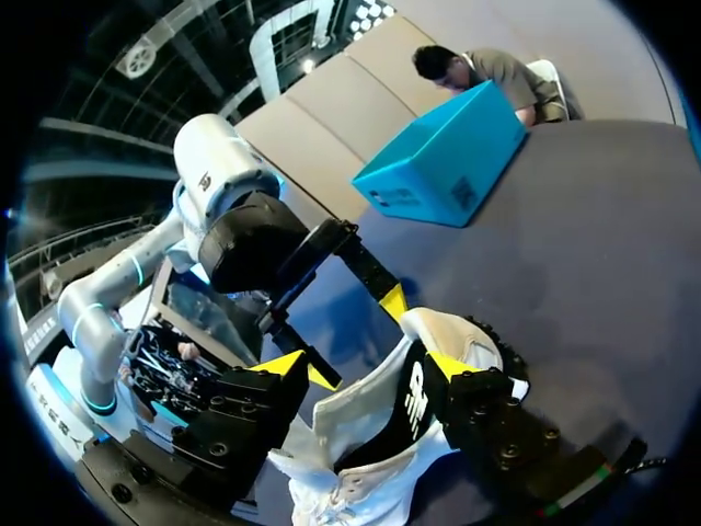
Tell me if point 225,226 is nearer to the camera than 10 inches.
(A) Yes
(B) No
A
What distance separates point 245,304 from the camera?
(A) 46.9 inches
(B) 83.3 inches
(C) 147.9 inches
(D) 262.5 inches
B
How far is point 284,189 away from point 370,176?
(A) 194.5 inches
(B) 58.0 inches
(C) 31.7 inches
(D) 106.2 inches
B
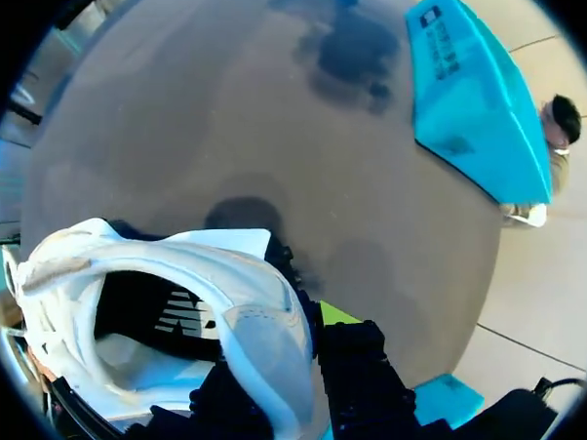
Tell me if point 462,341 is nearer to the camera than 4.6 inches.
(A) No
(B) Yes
A
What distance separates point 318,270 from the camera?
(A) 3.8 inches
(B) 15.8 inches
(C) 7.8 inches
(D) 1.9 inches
C
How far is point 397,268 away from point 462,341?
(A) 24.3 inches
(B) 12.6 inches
B
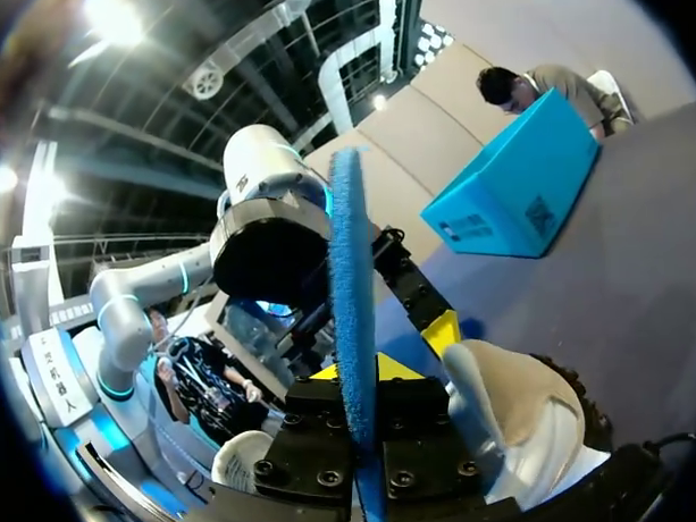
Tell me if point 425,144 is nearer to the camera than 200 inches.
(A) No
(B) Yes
B
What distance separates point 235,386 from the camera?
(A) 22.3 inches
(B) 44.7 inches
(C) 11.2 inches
B
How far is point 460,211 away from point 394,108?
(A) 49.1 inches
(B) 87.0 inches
B
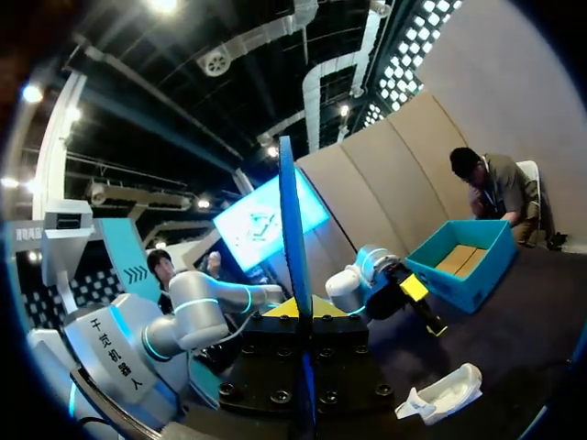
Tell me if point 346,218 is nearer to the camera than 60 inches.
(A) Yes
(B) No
B
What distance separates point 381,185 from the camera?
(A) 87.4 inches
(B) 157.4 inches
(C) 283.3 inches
A
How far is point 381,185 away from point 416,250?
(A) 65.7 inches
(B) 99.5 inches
A
